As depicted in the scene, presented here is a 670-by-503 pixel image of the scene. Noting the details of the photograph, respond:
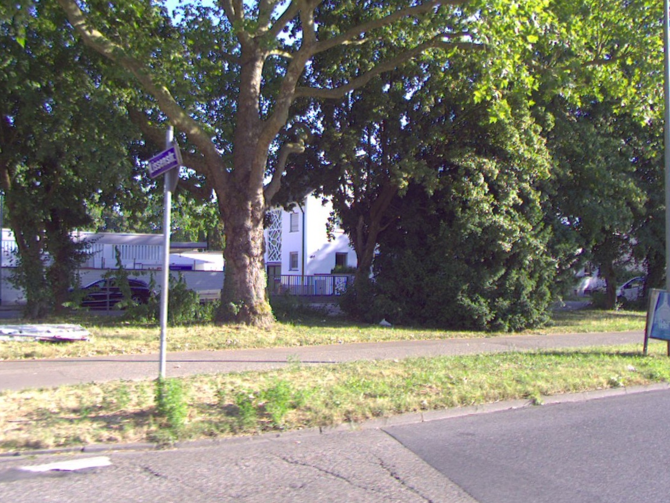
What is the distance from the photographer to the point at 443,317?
1851cm

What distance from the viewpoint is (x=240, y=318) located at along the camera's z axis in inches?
594

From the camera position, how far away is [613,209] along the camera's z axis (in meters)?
22.0

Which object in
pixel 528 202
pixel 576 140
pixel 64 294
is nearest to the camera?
pixel 64 294

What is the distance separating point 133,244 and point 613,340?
89.6 ft

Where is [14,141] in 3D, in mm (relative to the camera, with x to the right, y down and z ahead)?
(-8725, -2886, 15561)

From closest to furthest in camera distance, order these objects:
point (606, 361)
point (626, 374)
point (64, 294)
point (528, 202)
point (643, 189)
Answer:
1. point (626, 374)
2. point (606, 361)
3. point (64, 294)
4. point (528, 202)
5. point (643, 189)

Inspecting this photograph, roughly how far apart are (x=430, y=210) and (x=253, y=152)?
7.60 meters

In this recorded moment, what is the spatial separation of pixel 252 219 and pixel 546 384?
8.86m

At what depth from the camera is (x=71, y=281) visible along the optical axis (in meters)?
17.6

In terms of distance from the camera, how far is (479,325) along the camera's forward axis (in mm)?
17642

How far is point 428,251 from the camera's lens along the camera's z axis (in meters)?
18.4

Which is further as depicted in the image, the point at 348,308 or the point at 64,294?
the point at 348,308

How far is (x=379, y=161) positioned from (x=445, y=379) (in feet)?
41.7

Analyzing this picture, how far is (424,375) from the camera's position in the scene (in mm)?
8174

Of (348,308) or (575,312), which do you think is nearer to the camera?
(348,308)

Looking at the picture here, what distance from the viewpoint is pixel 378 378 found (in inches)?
316

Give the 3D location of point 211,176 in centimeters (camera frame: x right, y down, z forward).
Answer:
(-322, -187, 1534)

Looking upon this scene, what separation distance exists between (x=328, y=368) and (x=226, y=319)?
257 inches

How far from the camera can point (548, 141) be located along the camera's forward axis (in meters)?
22.7

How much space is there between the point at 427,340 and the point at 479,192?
5664mm

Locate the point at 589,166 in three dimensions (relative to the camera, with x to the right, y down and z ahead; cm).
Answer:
(885, -287, 2218)
